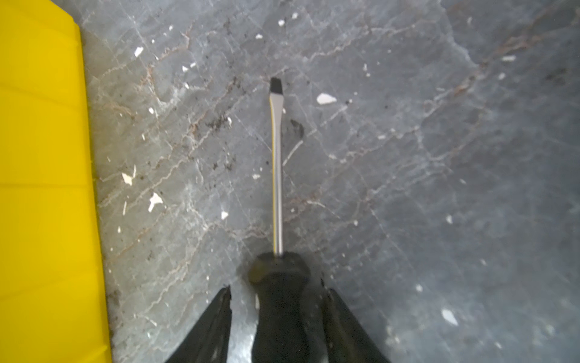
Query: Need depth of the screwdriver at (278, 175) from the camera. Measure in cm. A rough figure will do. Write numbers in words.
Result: Ten centimetres
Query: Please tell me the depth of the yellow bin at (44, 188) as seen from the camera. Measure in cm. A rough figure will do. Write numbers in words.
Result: Eleven centimetres
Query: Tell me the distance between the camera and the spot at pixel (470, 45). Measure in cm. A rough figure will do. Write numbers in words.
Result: Nine centimetres
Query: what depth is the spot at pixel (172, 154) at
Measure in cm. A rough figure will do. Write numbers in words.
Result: Twelve centimetres
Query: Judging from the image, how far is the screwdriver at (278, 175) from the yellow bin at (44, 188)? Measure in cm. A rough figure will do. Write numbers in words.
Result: Twelve centimetres
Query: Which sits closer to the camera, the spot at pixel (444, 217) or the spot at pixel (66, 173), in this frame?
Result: The spot at pixel (444, 217)
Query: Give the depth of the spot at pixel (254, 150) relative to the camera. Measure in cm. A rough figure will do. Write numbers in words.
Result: Eleven centimetres
